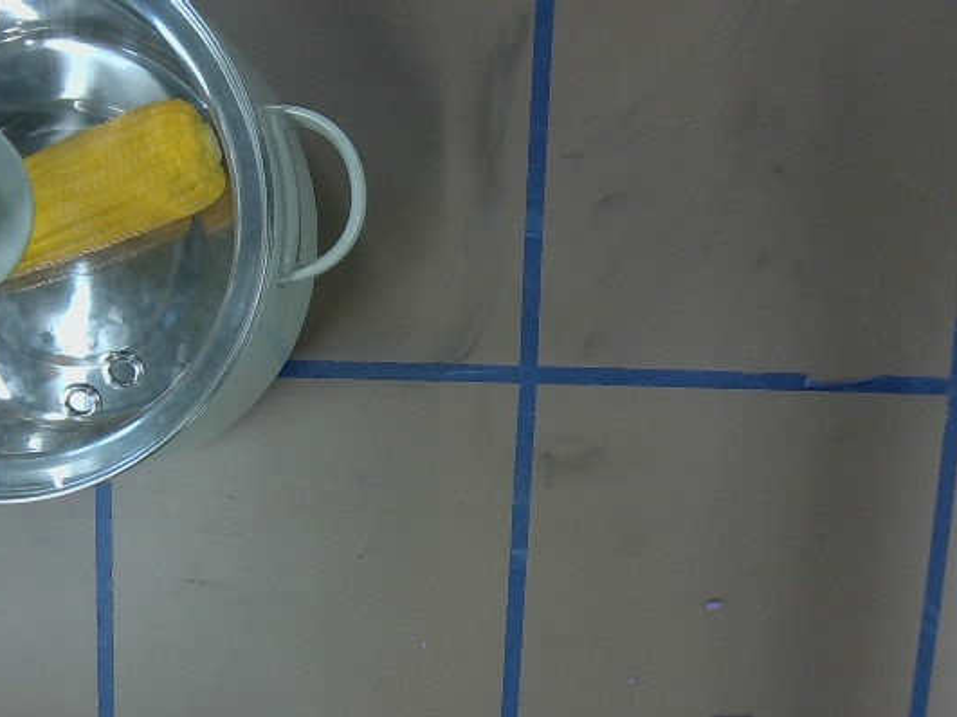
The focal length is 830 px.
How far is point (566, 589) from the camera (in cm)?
48.5
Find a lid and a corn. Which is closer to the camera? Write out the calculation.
Lid: at (15, 391), depth ≈ 41.6 cm
Corn: at (112, 184), depth ≈ 37.2 cm
Comparison: 37.2 < 41.6
Closer: corn
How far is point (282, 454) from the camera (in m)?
0.48
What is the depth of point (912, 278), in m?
0.45
